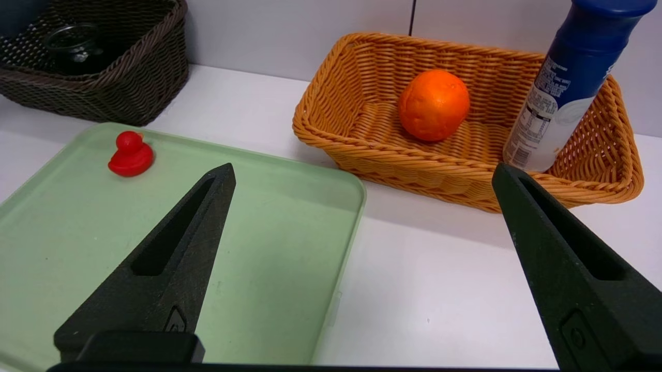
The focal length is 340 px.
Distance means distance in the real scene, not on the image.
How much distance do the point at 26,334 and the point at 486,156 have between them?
1.566ft

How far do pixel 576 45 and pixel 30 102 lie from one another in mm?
626

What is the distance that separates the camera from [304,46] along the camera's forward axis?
1.492 feet

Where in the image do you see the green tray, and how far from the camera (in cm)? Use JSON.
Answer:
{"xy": [258, 247], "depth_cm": 32.9}

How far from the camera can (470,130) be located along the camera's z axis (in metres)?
0.41

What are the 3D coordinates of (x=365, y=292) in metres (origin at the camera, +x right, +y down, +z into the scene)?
(0.029, 0.093, 0.299)

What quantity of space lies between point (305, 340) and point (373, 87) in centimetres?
31.3

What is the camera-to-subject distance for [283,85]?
496mm

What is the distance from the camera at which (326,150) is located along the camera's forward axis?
0.30 metres

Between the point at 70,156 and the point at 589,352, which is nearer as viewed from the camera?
the point at 589,352

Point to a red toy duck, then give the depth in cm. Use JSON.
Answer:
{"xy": [130, 154], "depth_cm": 38.2}

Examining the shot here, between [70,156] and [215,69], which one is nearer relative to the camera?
[70,156]

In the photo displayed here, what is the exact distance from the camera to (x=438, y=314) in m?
0.28

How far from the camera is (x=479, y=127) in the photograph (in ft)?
1.34

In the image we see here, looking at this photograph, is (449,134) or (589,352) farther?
(449,134)

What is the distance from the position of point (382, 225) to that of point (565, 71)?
0.658 feet

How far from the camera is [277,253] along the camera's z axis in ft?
1.06

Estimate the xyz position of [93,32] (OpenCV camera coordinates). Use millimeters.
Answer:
(-361, -235, 500)

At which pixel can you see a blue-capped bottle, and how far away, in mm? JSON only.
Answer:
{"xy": [563, 88], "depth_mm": 267}

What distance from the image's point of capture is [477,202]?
33.6 cm
